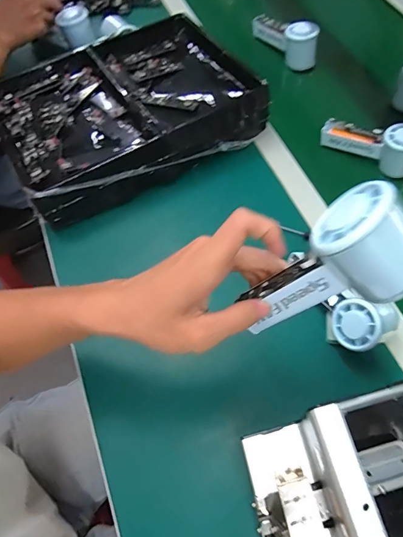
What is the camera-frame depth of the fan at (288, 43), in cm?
68.7
